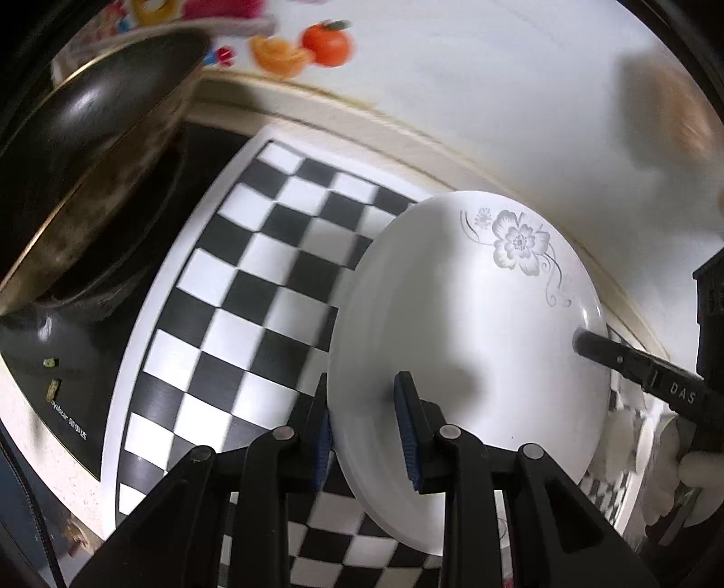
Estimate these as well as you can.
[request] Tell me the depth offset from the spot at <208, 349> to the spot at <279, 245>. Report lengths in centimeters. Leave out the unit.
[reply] 4.0
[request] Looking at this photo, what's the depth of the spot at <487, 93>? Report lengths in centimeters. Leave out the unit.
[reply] 19.6
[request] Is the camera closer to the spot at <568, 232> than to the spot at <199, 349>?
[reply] No.
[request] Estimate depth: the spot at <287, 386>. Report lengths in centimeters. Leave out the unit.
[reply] 21.1
